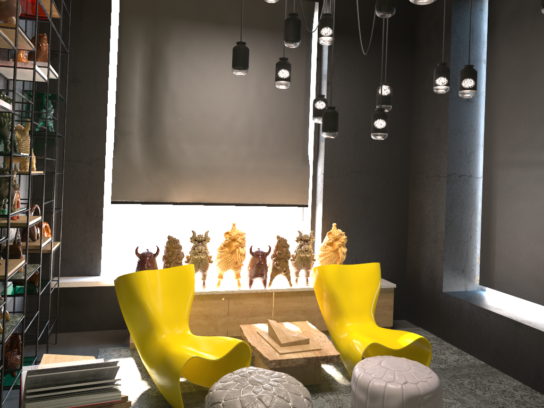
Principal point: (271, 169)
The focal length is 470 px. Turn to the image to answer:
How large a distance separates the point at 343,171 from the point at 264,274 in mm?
1527

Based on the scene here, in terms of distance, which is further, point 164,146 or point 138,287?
point 164,146

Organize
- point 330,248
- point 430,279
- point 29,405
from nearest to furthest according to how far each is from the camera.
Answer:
1. point 29,405
2. point 330,248
3. point 430,279

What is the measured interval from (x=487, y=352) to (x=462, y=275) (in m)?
0.90

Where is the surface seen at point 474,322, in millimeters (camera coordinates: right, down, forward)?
(1925, 1446, 4462)

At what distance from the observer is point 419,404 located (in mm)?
2951

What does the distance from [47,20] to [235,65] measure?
56.5 inches

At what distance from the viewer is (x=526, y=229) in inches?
175

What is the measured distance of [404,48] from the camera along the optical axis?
5575 mm

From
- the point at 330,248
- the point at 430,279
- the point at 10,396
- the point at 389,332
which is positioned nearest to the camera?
the point at 10,396

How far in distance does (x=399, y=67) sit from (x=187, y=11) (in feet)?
8.26

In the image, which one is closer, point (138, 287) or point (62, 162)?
point (138, 287)

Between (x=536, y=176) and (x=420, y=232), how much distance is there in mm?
1405

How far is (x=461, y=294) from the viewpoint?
484 cm

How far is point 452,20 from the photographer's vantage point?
4966 millimetres

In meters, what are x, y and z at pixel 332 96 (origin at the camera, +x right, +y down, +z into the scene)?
(0.69, -0.83, 5.31)

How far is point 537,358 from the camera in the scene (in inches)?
148

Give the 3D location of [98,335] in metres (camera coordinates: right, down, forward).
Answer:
(-1.73, 1.65, 4.68)

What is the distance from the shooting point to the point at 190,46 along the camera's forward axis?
16.6 ft

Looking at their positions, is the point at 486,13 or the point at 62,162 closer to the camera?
the point at 62,162

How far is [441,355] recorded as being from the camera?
447 centimetres

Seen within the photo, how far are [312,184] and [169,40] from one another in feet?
7.38

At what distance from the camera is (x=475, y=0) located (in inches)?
199
